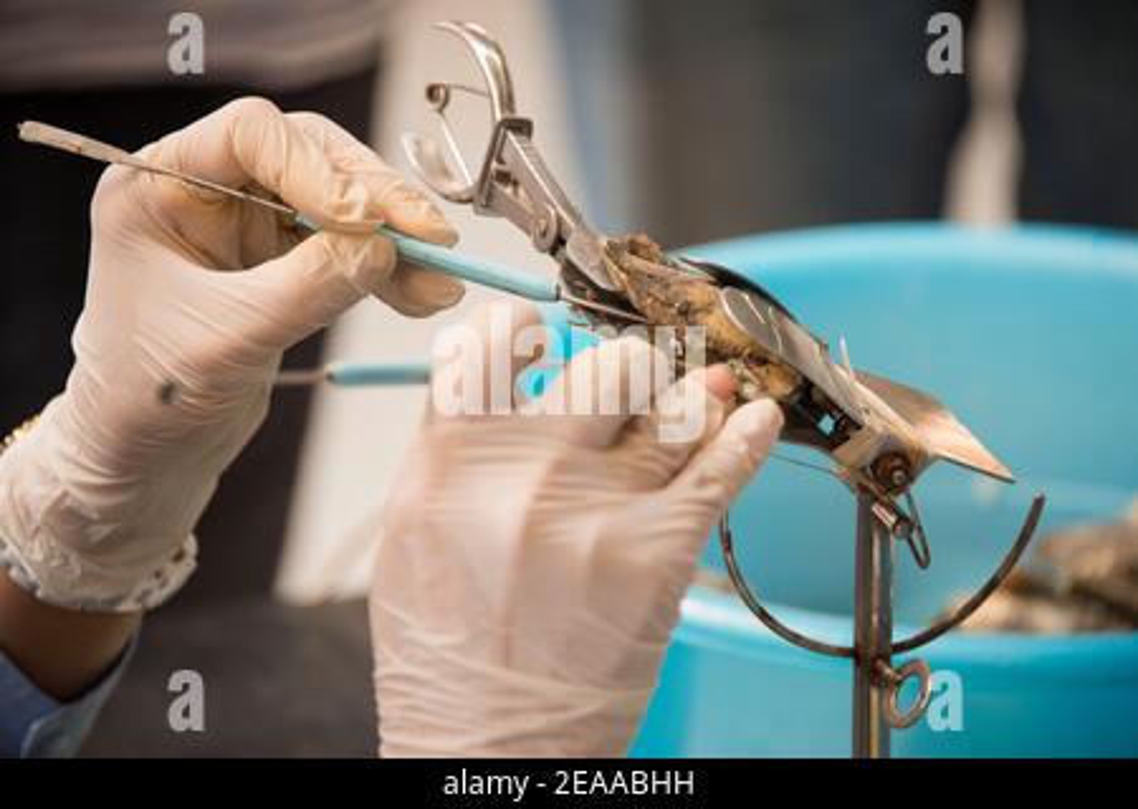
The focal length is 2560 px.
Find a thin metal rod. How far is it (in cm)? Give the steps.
Position in the image: (871, 633)
Opposite edges: (871, 496), (871, 757)
Size in the image = 757 − 496 = 261 px
Actual size ≈ 8.0 cm
Depth = focal length × actual size ÷ size in the image = 2560 × 8.0 ÷ 261 = 78.5 cm
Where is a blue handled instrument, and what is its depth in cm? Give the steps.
Position in the image: (297, 218)
Opposite edges: (18, 127), (641, 319)
Size in the image = √((641 − 18)² + (319 − 127)²) = 652 px
Actual size ≈ 19.4 cm
Depth = focal length × actual size ÷ size in the image = 2560 × 19.4 ÷ 652 = 76.2 cm
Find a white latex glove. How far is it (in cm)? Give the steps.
Position in the image: (550, 559)
Opposite edges: (398, 752), (721, 367)
Size in the image = √((721 − 398)² + (752 − 367)²) = 503 px
Actual size ≈ 14.2 cm
Depth = focal length × actual size ÷ size in the image = 2560 × 14.2 ÷ 503 = 72.3 cm
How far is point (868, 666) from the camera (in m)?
0.79
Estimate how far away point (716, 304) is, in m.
0.75
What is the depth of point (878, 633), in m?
0.79
